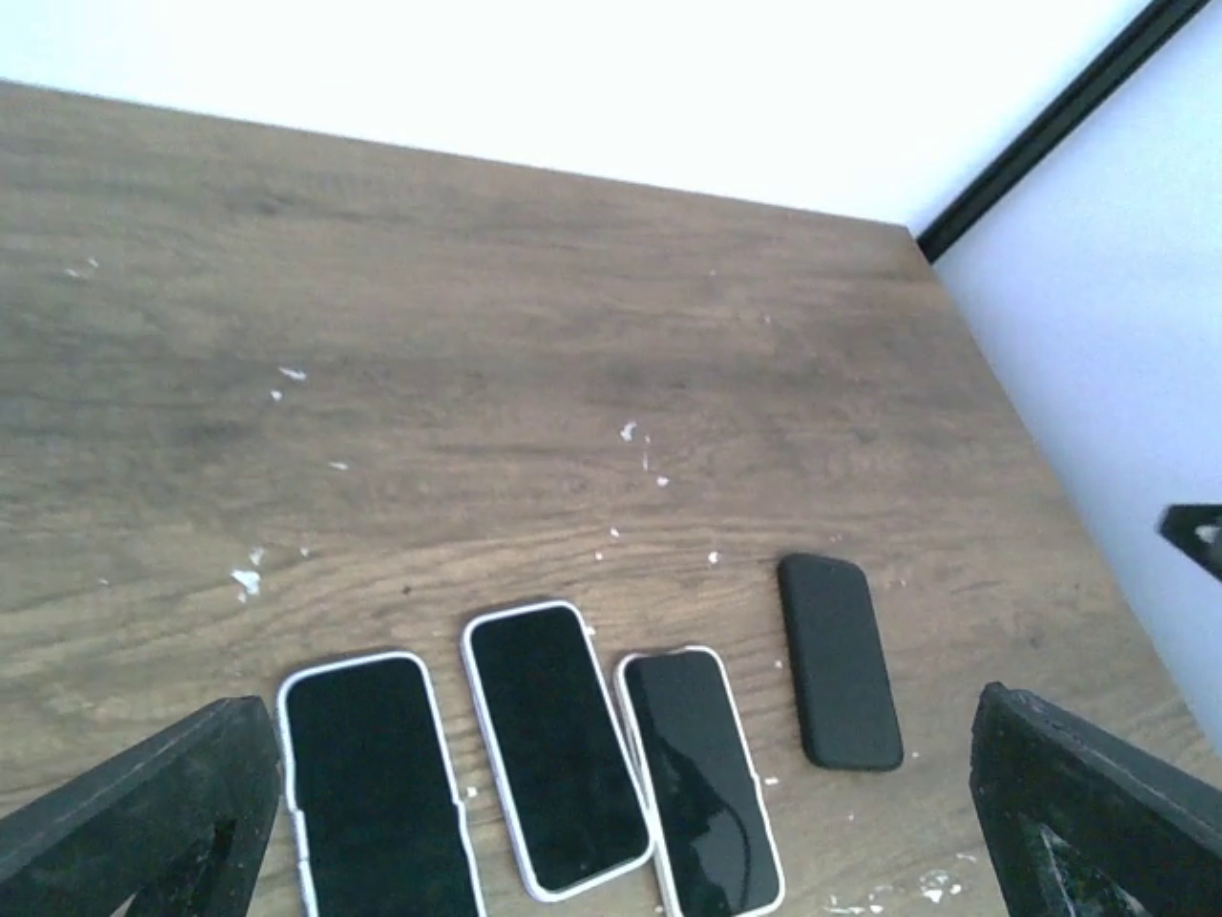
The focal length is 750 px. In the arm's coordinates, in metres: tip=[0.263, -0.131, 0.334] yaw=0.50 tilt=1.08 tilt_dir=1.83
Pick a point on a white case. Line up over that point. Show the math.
White case: at (396, 654)
Going straight down, the gripper lands at: (337, 902)
Gap right in the picture: about 0.008 m
Gap up in the picture: about 0.117 m
Picture right, in the arm's axes = (cos(yaw), sin(yaw)) = (cos(0.50), sin(0.50)) = (0.878, 0.479)
Picture up, in the arm's axes = (-sin(yaw), cos(yaw)) = (-0.479, 0.878)
Move = gap right * picture right + gap up * picture up = 0.008 * (0.878, 0.479) + 0.117 * (-0.479, 0.878) = (-0.049, 0.107) m
Target = tip + move = (0.263, -0.131) + (-0.049, 0.107) = (0.214, -0.024) m
Length of the move = sqrt((-0.049)^2 + 0.107^2) = 0.118 m
Lined up before moving (within 0.02 m)? 0.118 >= 0.02, so no
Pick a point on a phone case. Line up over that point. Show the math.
Phone case: at (621, 669)
Going straight down, the gripper lands at: (337, 902)
Gap right in the picture: about 0.140 m
Gap up in the picture: about 0.127 m
Picture right, in the arm's axes = (cos(yaw), sin(yaw)) = (cos(0.50), sin(0.50)) = (0.878, 0.479)
Picture up, in the arm's axes = (-sin(yaw), cos(yaw)) = (-0.479, 0.878)
Move = gap right * picture right + gap up * picture up = 0.140 * (0.878, 0.479) + 0.127 * (-0.479, 0.878) = (0.062, 0.179) m
Target = tip + move = (0.263, -0.131) + (0.062, 0.179) = (0.325, 0.048) m
Length of the move = sqrt(0.062^2 + 0.179^2) = 0.189 m
Lined up before moving (within 0.02 m)? 0.189 >= 0.02, so no
